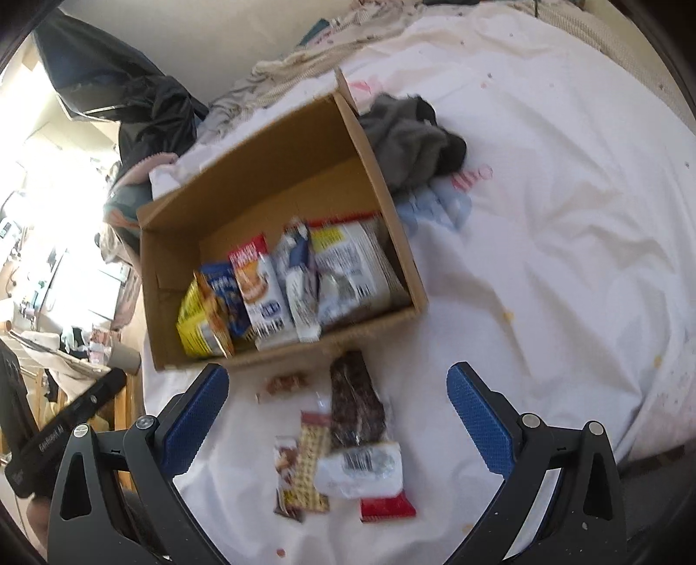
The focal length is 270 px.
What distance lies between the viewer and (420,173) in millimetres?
269

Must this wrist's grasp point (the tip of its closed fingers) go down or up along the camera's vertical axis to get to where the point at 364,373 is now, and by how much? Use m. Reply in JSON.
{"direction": "down", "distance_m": 0.038}

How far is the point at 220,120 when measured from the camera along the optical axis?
862 mm

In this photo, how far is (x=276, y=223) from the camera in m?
0.304

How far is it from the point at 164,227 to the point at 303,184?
0.617ft

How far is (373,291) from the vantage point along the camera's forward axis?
7.78 inches

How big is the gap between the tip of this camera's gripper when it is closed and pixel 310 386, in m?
0.133

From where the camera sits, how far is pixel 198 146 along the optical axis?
674 millimetres

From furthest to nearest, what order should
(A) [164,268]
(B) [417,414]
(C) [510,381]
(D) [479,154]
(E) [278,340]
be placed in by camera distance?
(A) [164,268] → (D) [479,154] → (E) [278,340] → (B) [417,414] → (C) [510,381]

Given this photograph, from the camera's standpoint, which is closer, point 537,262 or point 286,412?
point 537,262

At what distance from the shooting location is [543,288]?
16.9 centimetres

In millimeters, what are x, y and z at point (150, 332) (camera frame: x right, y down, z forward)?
(-213, 49, 249)

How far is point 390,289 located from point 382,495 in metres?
0.160

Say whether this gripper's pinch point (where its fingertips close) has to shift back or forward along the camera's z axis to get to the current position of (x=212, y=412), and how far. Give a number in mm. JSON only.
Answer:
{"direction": "back", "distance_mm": 41}

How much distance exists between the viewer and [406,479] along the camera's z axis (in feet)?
0.545

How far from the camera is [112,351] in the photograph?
1189mm

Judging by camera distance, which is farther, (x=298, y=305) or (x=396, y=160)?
(x=396, y=160)

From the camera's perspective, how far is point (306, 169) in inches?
10.72

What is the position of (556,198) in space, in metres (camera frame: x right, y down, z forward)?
(0.214, -0.089, 0.185)

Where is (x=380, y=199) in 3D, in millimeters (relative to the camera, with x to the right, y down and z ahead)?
(27, -56, 159)

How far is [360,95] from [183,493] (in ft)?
2.289

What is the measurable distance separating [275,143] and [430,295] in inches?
7.85

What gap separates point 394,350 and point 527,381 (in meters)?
0.118

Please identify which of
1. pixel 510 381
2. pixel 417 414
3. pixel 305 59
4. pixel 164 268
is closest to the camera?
pixel 510 381

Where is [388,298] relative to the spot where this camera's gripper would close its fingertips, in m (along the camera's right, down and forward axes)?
(0.038, -0.029, 0.074)

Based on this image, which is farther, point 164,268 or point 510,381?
point 164,268

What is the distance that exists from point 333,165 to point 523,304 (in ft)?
0.778
